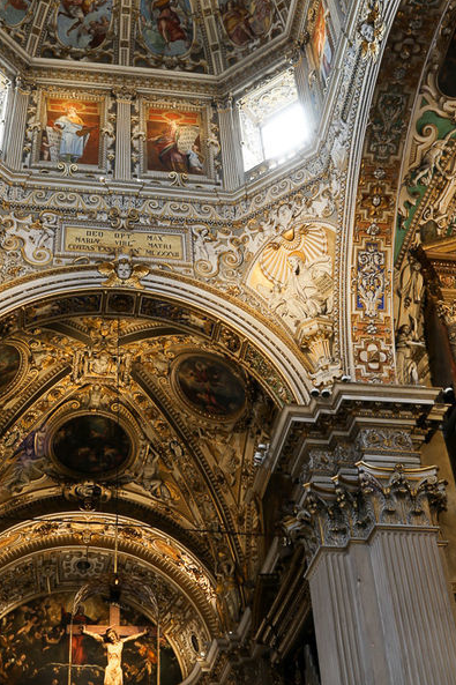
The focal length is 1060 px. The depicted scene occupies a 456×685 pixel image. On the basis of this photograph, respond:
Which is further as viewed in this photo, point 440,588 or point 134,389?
point 134,389

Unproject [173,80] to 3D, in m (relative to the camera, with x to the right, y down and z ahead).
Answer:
(-1.06, -5.10, 20.35)

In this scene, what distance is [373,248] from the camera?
16.8 m

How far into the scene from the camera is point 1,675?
87.1 ft

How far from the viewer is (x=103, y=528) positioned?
24.3m

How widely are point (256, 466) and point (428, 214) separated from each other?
17.8ft

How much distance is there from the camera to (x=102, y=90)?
65.5ft

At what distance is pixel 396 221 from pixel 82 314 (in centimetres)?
539

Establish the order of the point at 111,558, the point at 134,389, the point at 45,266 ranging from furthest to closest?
the point at 111,558 → the point at 134,389 → the point at 45,266

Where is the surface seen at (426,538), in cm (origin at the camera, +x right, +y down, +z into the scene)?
(262, 259, 1439)

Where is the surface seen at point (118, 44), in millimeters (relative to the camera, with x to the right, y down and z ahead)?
(-2150, -5843, 20402)

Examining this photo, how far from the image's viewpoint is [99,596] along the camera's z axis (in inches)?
1062

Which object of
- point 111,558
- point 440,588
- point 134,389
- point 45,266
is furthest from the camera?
point 111,558

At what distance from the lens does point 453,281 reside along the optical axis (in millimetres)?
16793

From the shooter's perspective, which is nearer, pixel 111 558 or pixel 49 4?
pixel 49 4

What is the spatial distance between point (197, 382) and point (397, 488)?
232 inches

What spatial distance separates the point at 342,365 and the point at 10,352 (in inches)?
241

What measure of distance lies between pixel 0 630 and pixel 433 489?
1549 cm

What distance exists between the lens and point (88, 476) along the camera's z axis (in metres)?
22.5

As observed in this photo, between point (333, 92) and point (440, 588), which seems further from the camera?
point (333, 92)

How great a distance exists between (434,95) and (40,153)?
695 cm

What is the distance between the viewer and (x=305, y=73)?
19.3 meters

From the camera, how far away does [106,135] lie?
19277 mm
